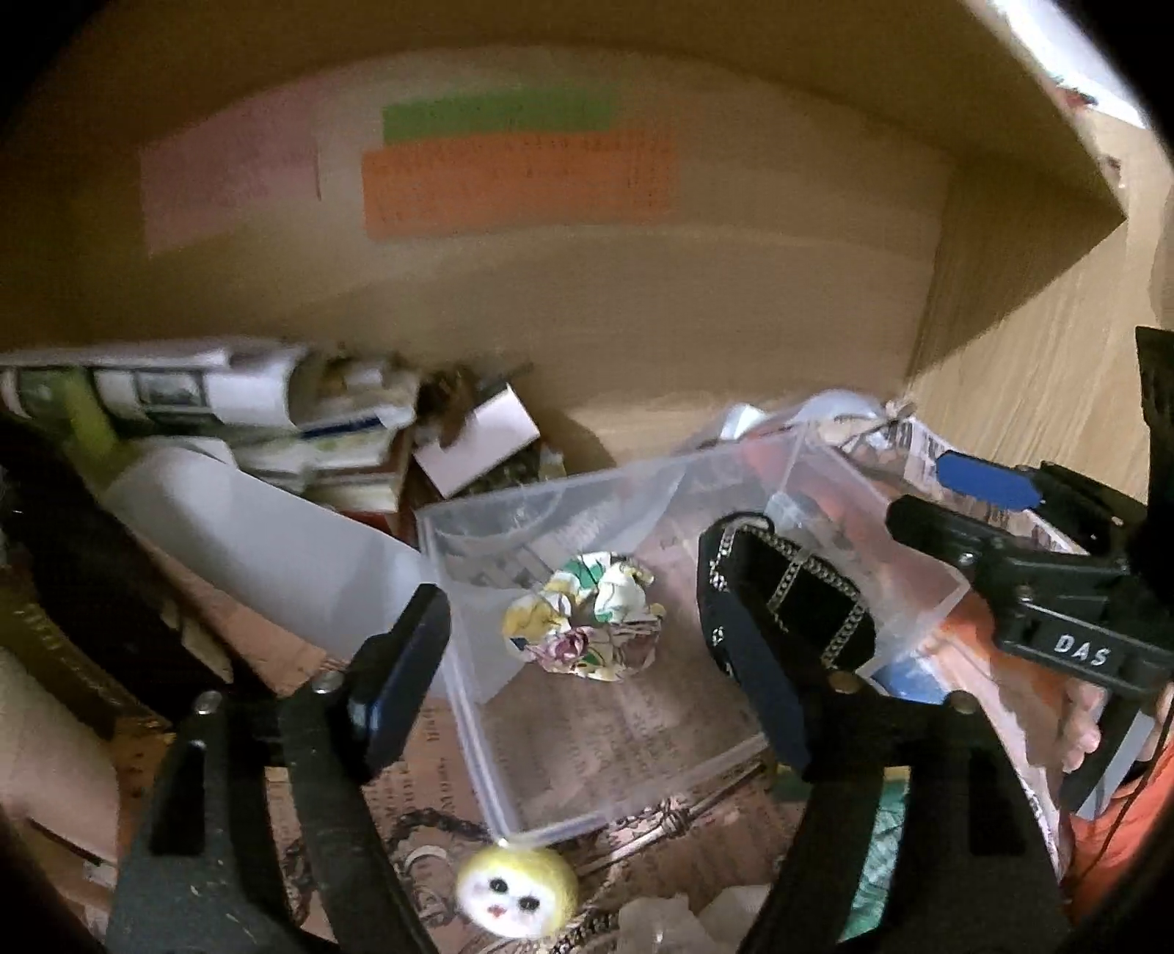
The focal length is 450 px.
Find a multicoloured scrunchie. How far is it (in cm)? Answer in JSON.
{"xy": [613, 643], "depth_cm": 21.4}
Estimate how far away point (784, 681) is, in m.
0.074
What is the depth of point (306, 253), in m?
0.223
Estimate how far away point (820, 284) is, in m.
0.330
